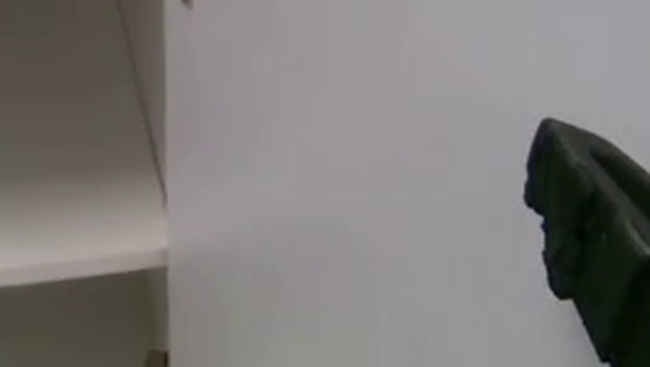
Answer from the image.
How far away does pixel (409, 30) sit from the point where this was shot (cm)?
19.6 cm

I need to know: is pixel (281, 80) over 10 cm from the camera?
yes

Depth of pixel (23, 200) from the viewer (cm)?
50.0 cm

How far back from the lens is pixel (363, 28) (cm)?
21.7 cm

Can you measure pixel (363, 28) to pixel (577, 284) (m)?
0.115 m

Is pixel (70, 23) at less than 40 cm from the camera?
no

